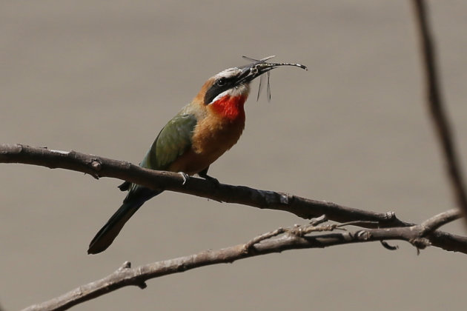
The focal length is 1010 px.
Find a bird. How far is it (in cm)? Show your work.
Position in the image: (193, 139)
Edge pixels: (87, 252), (270, 56)
Span in the image = sqrt((270 - 87)**2 + (252 - 56)**2) = 268 px
Physical span ~ 23.0 cm
Depth = focal length * physical span / span in the image = 1010 * 23.0 / 268 = 86.7 cm
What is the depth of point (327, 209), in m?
0.70
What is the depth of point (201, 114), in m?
0.88
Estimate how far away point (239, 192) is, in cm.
72.8
